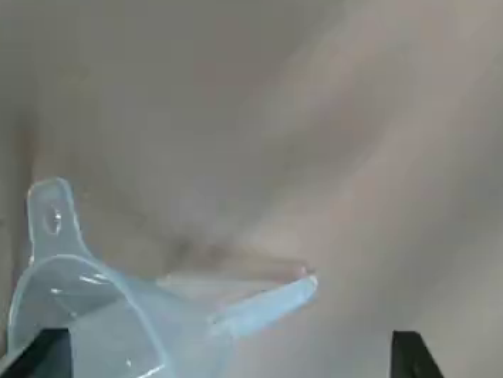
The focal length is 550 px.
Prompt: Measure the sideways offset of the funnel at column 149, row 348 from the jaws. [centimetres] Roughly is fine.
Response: 4 cm left.

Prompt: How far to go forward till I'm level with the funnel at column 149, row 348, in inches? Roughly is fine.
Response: 3 in.

